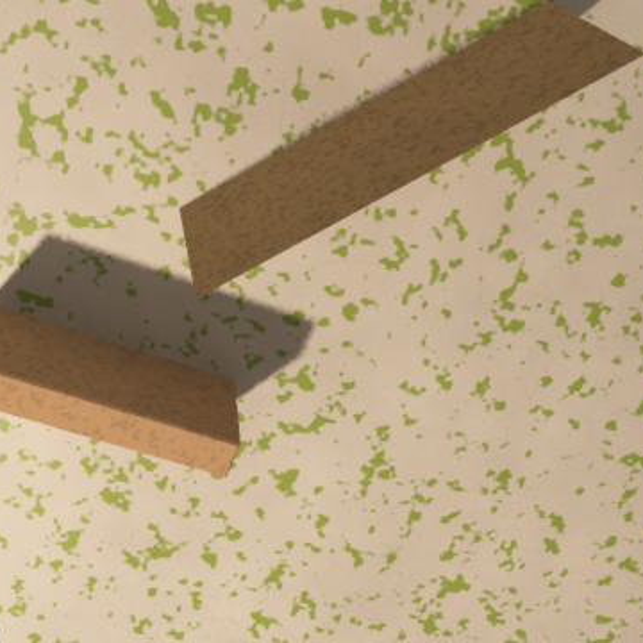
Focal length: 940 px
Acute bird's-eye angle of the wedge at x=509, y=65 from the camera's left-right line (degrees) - 27 deg
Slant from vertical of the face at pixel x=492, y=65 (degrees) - 10 deg
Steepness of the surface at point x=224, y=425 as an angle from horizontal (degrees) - 90 deg
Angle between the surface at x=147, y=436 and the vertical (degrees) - 90 deg
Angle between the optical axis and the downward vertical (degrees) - 23 deg
